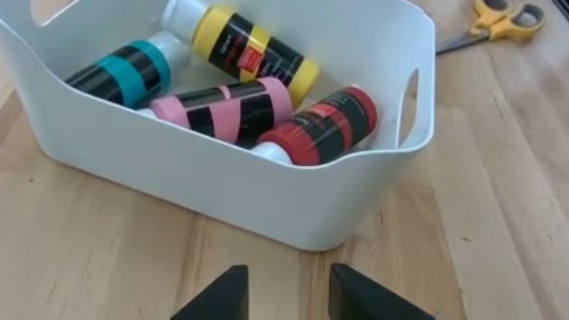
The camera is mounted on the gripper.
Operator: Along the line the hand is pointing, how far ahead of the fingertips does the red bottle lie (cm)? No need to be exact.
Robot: ~14 centimetres.
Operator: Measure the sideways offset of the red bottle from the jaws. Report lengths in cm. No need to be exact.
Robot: 3 centimetres right.
